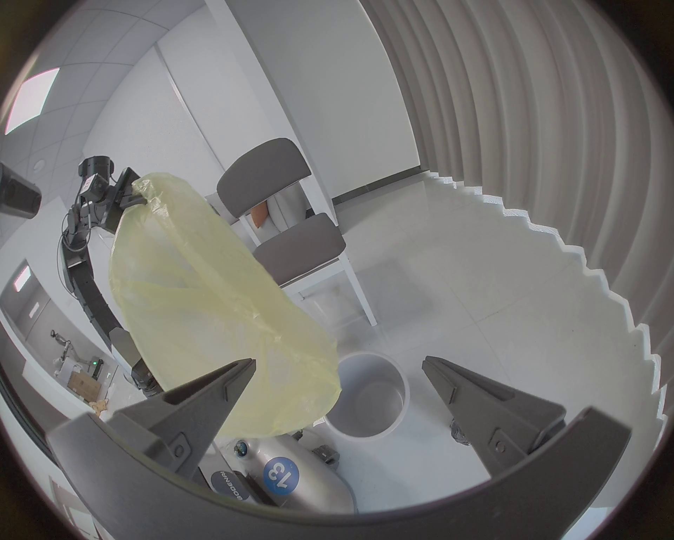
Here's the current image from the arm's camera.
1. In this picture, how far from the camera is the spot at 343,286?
Somewhere near 105.5 cm.
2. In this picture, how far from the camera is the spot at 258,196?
Somewhere near 69.4 cm.
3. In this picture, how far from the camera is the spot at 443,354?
Somewhere near 57.0 cm.
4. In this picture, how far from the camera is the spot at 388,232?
Somewhere near 126.2 cm.
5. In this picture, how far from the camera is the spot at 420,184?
Somewhere near 167.3 cm.
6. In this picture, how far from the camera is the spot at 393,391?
Somewhere near 54.0 cm.
